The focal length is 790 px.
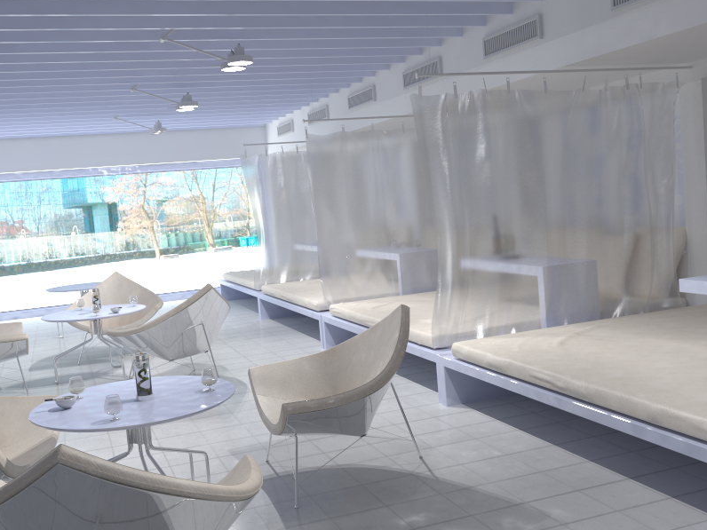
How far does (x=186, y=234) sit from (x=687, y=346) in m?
10.2

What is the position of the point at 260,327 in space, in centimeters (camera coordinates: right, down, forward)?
(-99, 66, 833)

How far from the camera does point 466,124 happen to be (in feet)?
15.6

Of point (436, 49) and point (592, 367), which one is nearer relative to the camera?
point (592, 367)

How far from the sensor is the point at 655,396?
10.5 ft

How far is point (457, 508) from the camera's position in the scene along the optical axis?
3222mm

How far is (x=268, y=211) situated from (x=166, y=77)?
7.50ft

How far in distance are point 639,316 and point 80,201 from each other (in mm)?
9762

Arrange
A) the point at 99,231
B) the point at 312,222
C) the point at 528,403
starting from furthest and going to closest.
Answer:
the point at 99,231
the point at 312,222
the point at 528,403

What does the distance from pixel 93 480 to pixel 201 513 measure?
33cm

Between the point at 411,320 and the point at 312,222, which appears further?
the point at 312,222

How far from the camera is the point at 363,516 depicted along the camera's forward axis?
10.5 feet

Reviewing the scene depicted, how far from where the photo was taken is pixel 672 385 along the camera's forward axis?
3321mm

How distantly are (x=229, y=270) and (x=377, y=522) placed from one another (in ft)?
34.5

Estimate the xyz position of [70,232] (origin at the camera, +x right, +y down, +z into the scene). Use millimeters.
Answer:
(-4516, -525, 12413)

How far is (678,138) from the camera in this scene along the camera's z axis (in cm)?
578

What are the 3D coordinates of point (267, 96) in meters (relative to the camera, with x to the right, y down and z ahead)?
(-0.96, -1.89, 8.77)

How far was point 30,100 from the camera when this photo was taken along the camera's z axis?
7558 mm

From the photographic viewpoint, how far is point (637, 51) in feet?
15.2

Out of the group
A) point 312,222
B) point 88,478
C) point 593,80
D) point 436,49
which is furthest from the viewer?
point 312,222

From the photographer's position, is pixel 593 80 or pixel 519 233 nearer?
pixel 519 233

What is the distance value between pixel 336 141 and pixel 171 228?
6860 millimetres

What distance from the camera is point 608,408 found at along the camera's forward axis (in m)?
3.41
